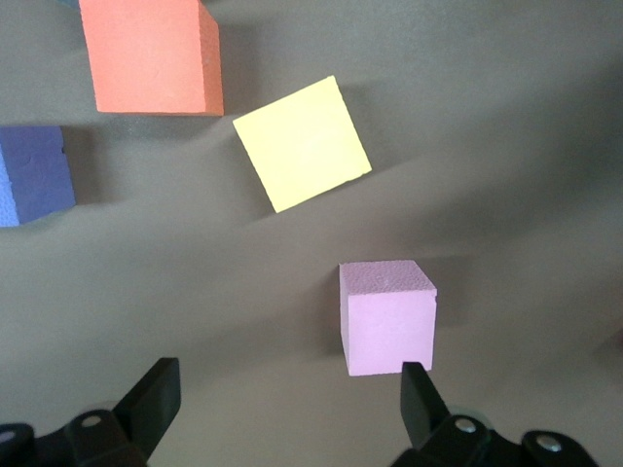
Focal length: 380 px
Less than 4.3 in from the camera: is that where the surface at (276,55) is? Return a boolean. false
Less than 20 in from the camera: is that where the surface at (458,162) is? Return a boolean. true
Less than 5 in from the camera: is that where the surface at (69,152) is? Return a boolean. false
